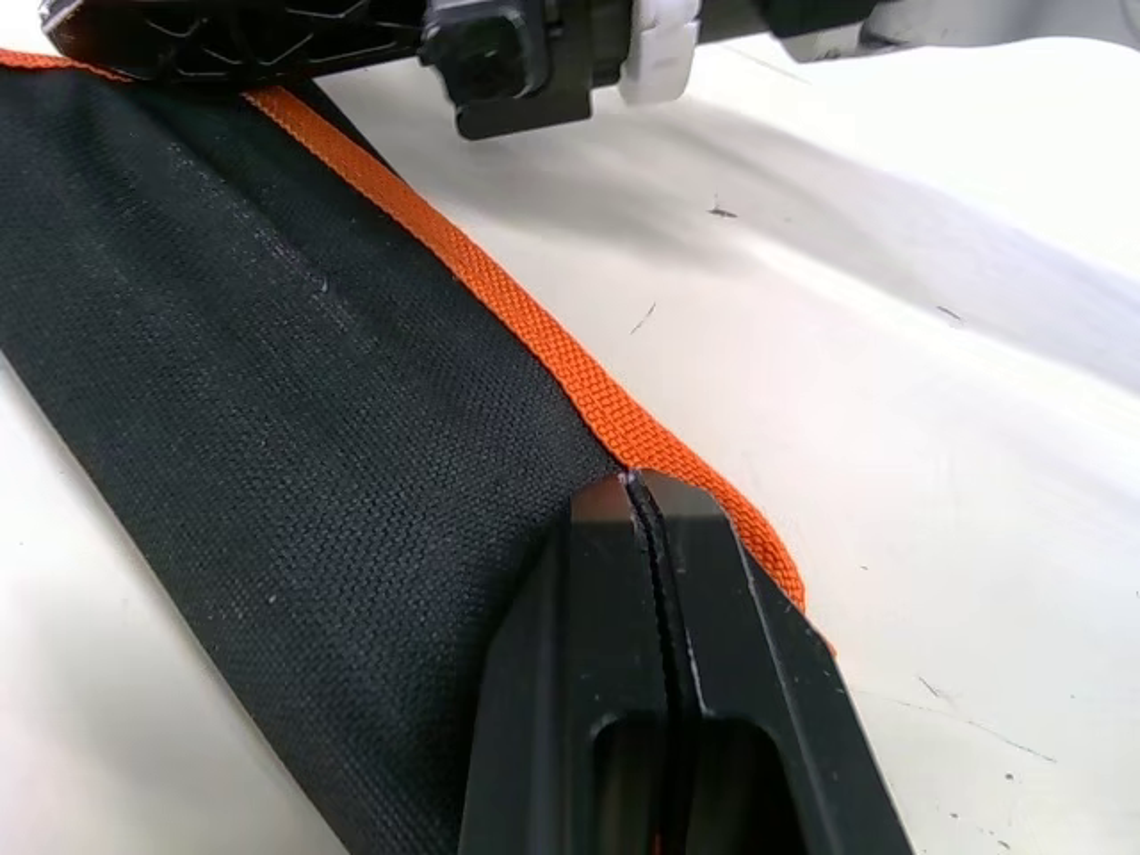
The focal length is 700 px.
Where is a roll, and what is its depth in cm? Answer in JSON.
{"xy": [269, 394], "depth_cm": 9.7}
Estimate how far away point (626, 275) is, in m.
0.149
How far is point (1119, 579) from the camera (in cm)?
12.2
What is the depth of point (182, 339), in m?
0.103
